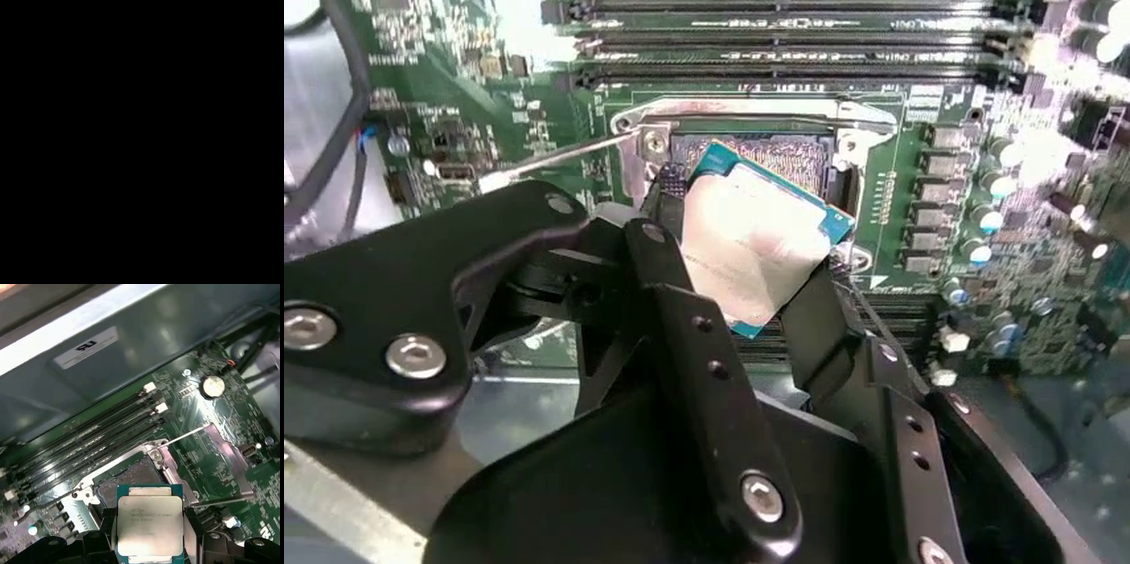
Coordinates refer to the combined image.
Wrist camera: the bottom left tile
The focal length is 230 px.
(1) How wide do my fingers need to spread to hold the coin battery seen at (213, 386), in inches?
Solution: 1.0 in
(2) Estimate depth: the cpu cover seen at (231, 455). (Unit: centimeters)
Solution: 21.5 cm
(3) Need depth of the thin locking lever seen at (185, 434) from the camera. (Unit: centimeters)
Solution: 21.5 cm
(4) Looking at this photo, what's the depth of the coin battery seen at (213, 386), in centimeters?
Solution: 21.1 cm
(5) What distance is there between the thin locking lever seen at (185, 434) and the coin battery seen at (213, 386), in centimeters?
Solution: 5.1 cm
